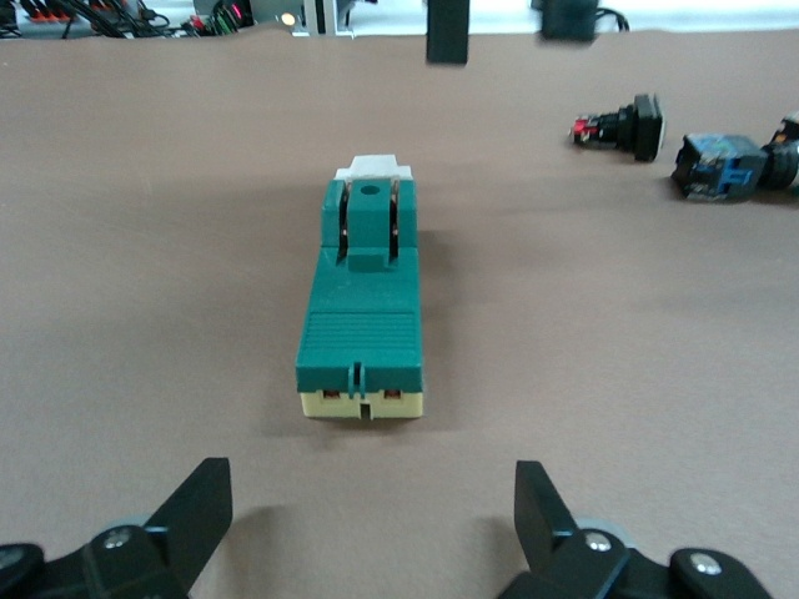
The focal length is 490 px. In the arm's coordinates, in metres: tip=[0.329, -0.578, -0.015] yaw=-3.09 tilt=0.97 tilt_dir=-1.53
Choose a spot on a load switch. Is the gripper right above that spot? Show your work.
Load switch: at (363, 312)
Where the gripper would land: (373, 487)
Offset right in the picture ≈ -0.003 m
Offset up in the picture ≈ 0.049 m
Picture right, in the arm's axes = (cos(yaw), sin(yaw)) = (cos(-3.09), sin(-3.09)) = (-0.999, -0.052)
Picture up, in the arm's axes = (-sin(yaw), cos(yaw)) = (0.052, -0.999)
Move = offset right × picture right + offset up × picture up = -0.003 × (-0.999, -0.052) + 0.049 × (0.052, -0.999) = (0.006, -0.049) m
New position = tip + move = (0.329, -0.578) + (0.006, -0.049) = (0.335, -0.627) m
Distance to move = √(0.006² + (-0.049)²) = 0.049 m
Lined up (within 0.02 m)? 0.049 ≥ 0.02, so no
